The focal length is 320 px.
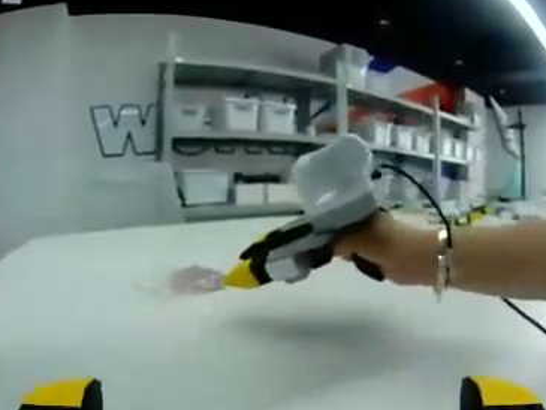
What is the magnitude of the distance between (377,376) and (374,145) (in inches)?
118.87

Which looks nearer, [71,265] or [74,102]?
[71,265]

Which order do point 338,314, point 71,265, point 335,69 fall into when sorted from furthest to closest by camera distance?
point 335,69, point 71,265, point 338,314

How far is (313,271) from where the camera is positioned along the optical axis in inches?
20.80

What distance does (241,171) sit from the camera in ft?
9.874

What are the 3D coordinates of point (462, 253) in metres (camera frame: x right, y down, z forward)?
(0.160, 0.037, 0.231)

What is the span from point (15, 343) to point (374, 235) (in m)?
0.394

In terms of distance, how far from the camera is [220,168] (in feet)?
9.542

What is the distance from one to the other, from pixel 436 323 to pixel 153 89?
2.915 m

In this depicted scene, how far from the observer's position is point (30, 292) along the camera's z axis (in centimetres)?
39.4

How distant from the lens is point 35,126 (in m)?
2.055

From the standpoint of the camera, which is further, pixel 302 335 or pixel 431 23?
pixel 431 23

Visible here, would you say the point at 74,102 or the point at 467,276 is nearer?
the point at 467,276

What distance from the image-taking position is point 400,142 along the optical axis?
3.142 metres

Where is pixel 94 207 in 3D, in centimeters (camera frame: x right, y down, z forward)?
(-86.3, -1.1, 137.6)

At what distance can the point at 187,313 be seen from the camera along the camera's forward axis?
35.7cm

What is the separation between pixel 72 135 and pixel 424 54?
4.131 metres

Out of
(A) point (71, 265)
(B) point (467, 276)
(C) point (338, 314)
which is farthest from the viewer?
(A) point (71, 265)

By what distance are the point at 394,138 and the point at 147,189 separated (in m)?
2.604

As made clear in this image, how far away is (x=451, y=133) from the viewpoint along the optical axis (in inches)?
163.16

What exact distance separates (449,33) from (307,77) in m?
2.071

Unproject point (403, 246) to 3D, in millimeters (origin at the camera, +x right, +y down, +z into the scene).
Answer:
(116, 34, 264)

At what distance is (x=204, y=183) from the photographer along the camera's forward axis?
2.566 meters
